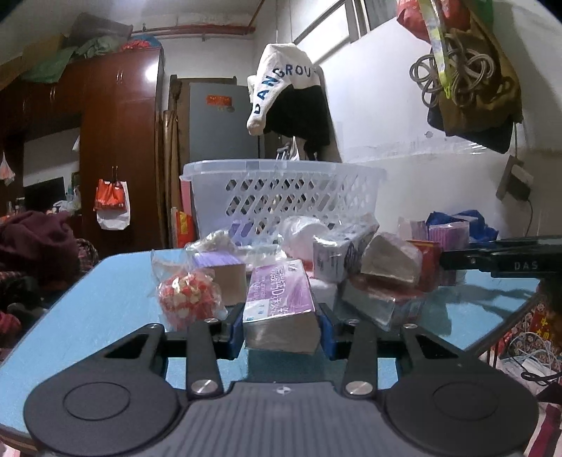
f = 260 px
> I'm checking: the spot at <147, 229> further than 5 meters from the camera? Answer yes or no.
no
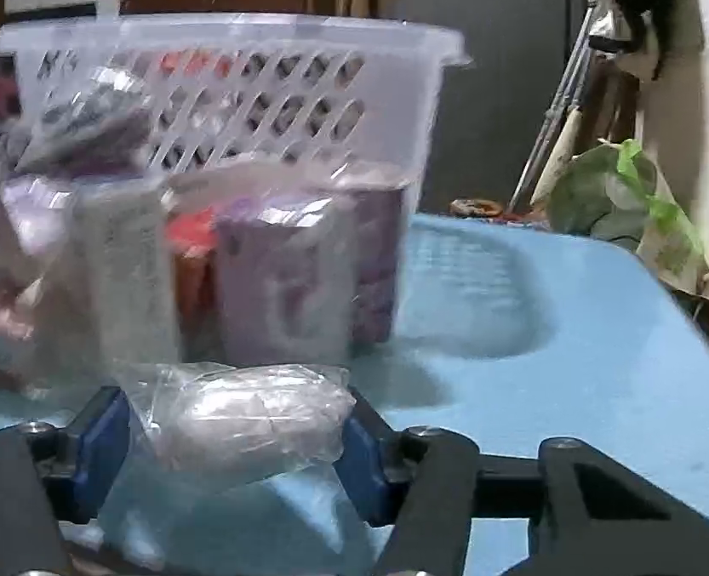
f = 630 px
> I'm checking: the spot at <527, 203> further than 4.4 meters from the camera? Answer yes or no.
no
